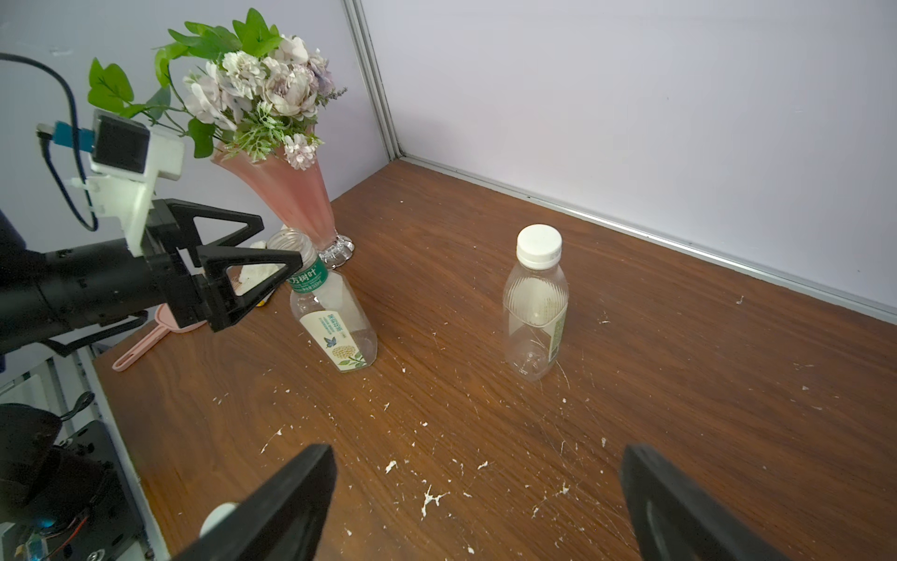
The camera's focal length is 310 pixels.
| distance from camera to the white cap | 11.5 in |
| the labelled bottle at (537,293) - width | 2.7 in |
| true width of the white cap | 1.5 in |
